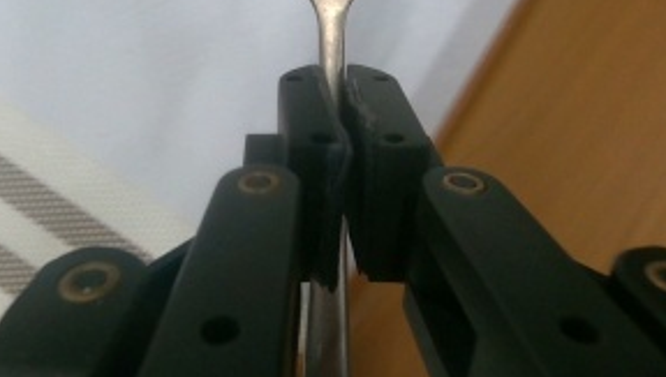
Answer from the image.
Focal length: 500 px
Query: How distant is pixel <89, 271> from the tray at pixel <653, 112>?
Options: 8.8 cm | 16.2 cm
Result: 16.2 cm
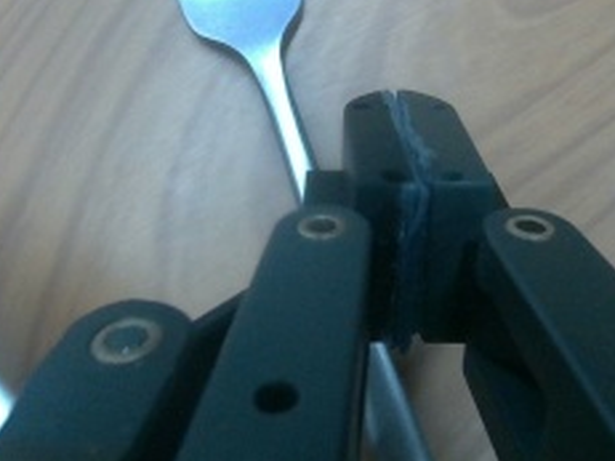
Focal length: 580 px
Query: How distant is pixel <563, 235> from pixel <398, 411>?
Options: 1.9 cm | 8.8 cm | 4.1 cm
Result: 4.1 cm
